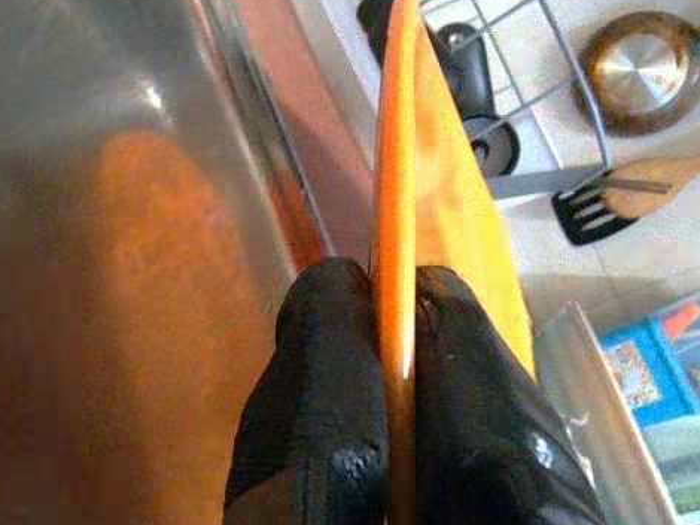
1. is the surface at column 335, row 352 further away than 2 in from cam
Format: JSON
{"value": true}
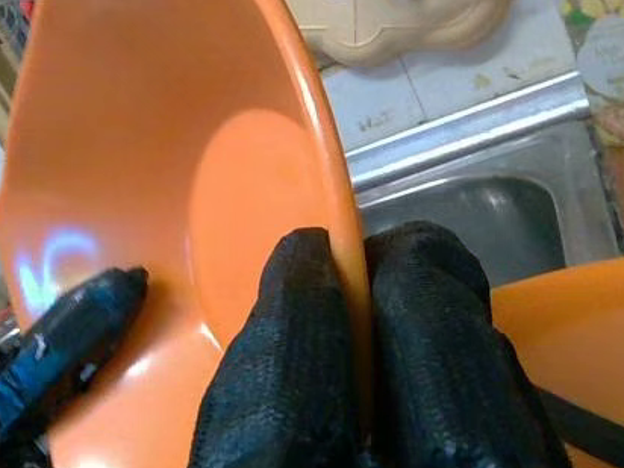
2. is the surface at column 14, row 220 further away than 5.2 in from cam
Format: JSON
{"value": true}
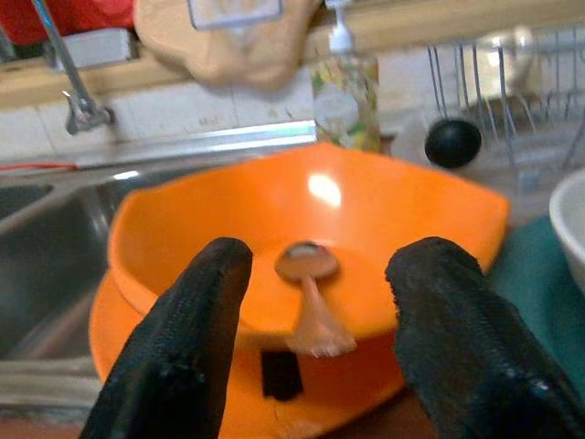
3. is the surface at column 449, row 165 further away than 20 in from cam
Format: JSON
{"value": false}
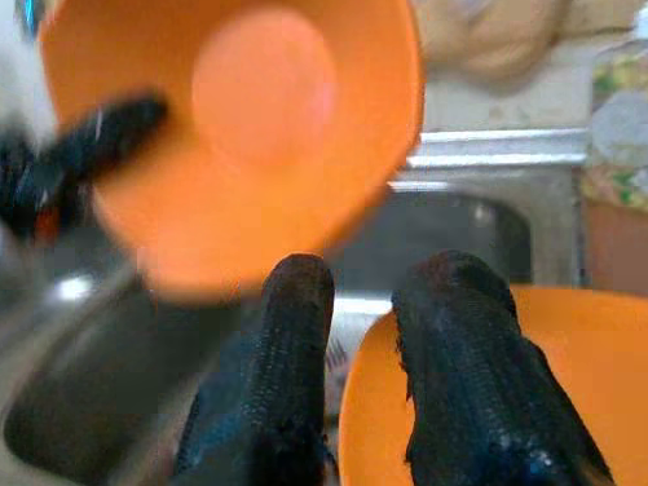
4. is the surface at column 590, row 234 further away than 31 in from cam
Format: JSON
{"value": false}
